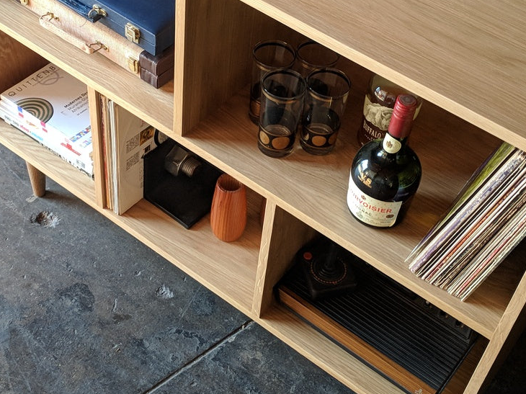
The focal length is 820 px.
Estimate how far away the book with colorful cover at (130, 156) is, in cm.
174.1
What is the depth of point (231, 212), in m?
1.714
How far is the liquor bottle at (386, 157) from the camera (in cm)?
130.5
